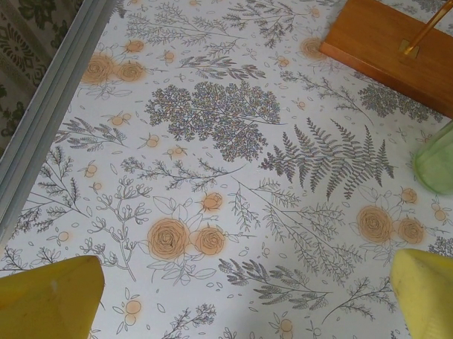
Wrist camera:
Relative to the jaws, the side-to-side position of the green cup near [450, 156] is 20.1 centimetres right.
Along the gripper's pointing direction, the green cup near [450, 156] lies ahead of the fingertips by 18.3 centimetres.
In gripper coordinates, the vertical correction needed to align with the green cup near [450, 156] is 4.5 centimetres down.
